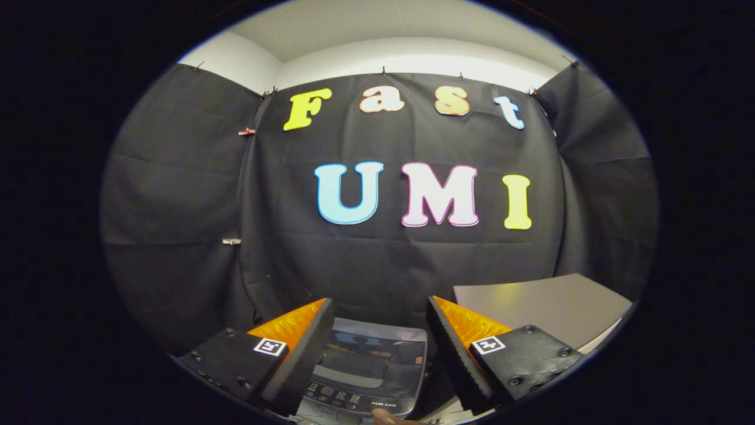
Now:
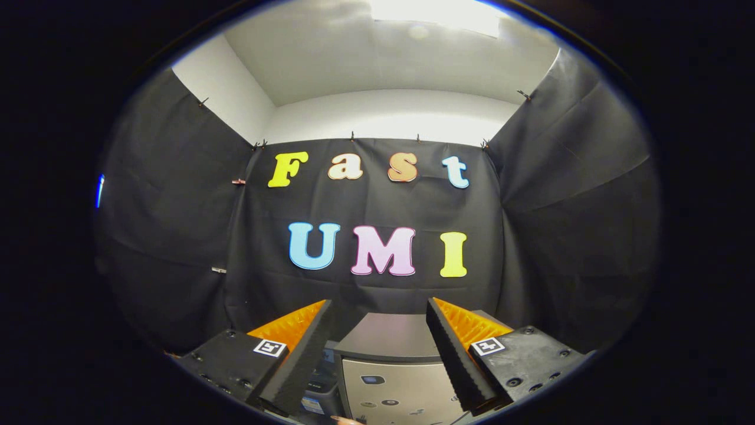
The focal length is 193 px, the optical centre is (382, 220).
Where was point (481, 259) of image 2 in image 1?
[544, 210]
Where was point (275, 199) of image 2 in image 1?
[295, 143]
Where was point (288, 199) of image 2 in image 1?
[311, 140]
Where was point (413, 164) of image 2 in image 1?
[463, 98]
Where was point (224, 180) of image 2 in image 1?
[228, 134]
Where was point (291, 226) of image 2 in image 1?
[318, 171]
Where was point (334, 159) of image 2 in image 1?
[365, 92]
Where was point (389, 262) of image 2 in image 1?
[449, 209]
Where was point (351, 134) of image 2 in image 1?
[382, 69]
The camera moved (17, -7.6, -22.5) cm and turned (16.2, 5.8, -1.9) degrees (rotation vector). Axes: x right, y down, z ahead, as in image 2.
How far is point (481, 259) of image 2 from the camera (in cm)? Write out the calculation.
Same point in image 1: (544, 210)
Lens distortion: too large to triangulate
Depth ≈ 102.0 cm
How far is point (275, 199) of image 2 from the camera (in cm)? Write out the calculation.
Same point in image 1: (295, 143)
Lens distortion: too large to triangulate
Depth ≈ 117.3 cm
